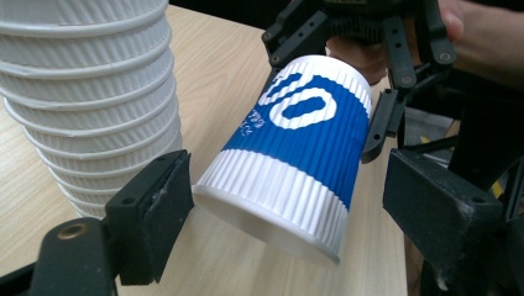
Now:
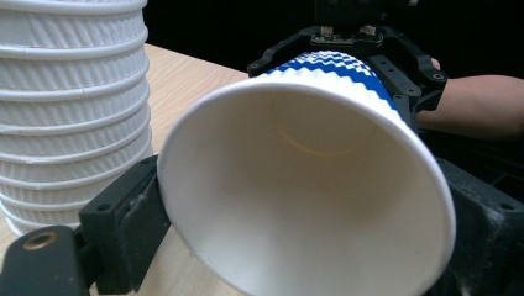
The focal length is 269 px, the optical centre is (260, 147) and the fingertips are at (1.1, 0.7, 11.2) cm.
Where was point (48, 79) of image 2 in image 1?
[79, 56]
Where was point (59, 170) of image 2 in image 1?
[98, 142]
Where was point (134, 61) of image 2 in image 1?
[156, 31]
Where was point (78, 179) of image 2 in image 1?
[115, 149]
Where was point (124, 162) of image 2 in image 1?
[154, 132]
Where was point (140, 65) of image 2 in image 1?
[163, 35]
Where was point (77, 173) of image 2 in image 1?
[113, 144]
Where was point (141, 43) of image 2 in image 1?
[162, 12]
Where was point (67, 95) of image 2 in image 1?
[97, 71]
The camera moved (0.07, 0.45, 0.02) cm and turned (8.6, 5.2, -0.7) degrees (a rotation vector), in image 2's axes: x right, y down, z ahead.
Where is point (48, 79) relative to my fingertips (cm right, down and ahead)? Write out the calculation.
Same point in image 1: (79, 56)
Lens distortion: small
Corrected for the turn = (79, 56) rotated by (-8.6, -5.2, 0.7) degrees = (51, 92)
Parallax in y = 92 - 79 = 13 px
Pixels from centre = 92 - 147 = -55 px
Depth = (focal length * move down - pixels from centre * move ahead) / parallax = (269 * 0.45 - (-55) * 0.02) / 13 = (121.05 - (-1.1)) / 13 = 122.15 / 13 = 9.4 cm
Right of the camera = (x - centre x) * depth / focal length = (48 - 260) * 9.4 / 269 = -7.4 cm
Down from the camera = (y - centre y) * depth / focal length = (79 - 147) * 9.4 / 269 = -2.4 cm
Offset = (right, down, depth) - fingertips = (-7.4, -2.4, 9.4) - (1.1, 0.7, 11.2) = (-8.5, -3.1, -1.8) cm
Would closing now pinch that exact spot? no
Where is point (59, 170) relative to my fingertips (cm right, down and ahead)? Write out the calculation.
Same point in image 1: (98, 142)
Lens distortion: small
Corrected for the turn = (98, 142) rotated by (-8.6, -5.2, 0.7) degrees = (61, 181)
Parallax in y = 181 - 170 = 11 px
Pixels from centre = 181 - 147 = 34 px
Depth = (focal length * move down - pixels from centre * move ahead) / parallax = (269 * 0.45 - 34 * 0.02) / 11 = (121.05 - 0.68) / 11 = 120.37 / 11 = 10.9 cm
Right of the camera ~ -8.3 cm
Down from the camera ~ 1.0 cm
Offset = (right, down, depth) - fingertips = (-8.3, 1.0, 10.9) - (1.1, 0.7, 11.2) = (-9.4, 0.3, -0.3) cm
Would closing now pinch that exact spot? no
